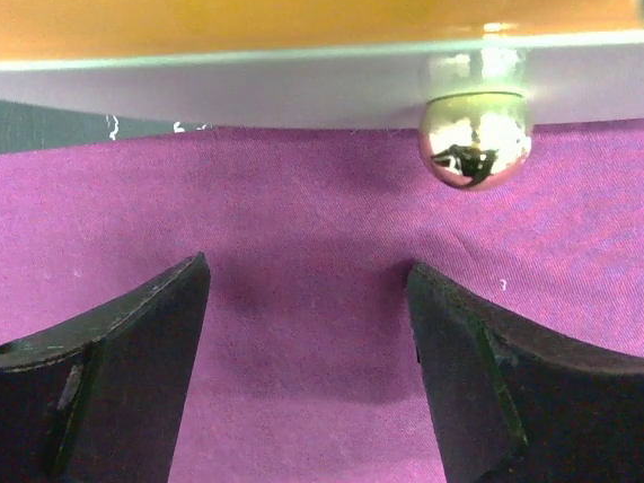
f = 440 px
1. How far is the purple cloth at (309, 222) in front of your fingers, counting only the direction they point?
17 mm
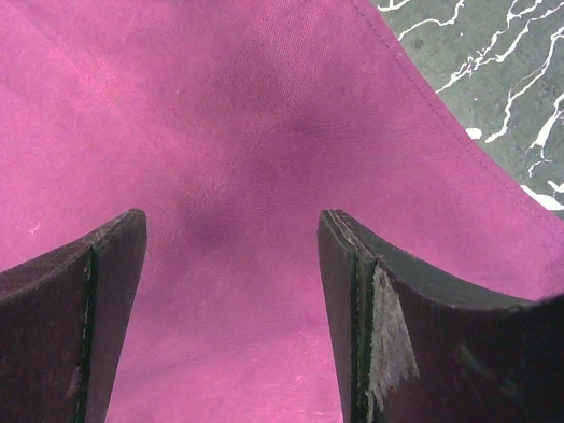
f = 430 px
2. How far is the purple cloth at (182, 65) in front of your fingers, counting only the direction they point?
70 mm
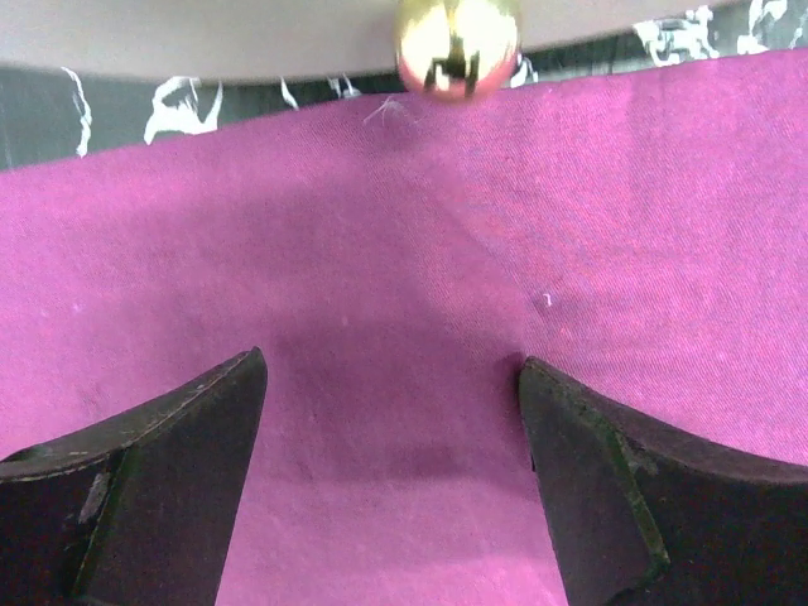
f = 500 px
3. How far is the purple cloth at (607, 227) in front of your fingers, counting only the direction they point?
26 mm
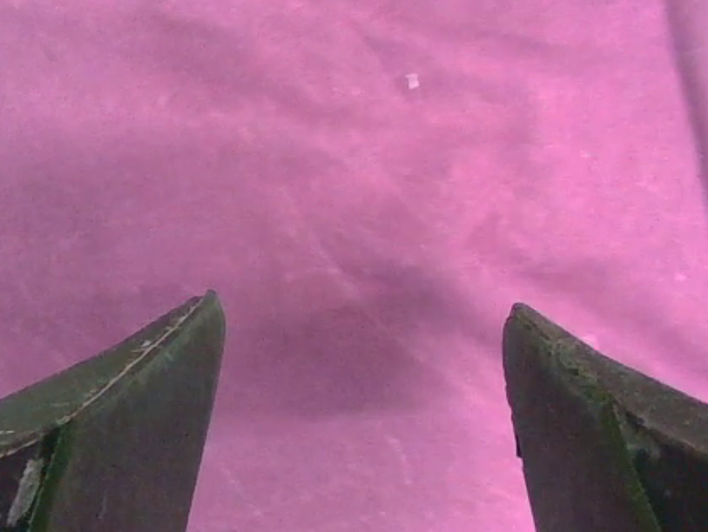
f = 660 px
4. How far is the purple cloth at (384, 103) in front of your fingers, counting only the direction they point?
63 mm
